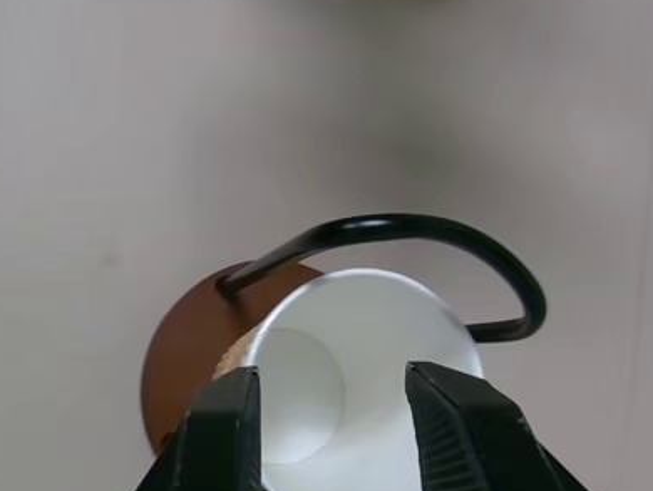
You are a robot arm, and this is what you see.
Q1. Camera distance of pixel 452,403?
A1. 81mm

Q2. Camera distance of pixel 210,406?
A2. 79mm

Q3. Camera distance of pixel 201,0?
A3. 280mm

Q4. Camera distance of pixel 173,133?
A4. 257mm

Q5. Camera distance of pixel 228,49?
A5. 277mm

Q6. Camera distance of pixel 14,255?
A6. 223mm

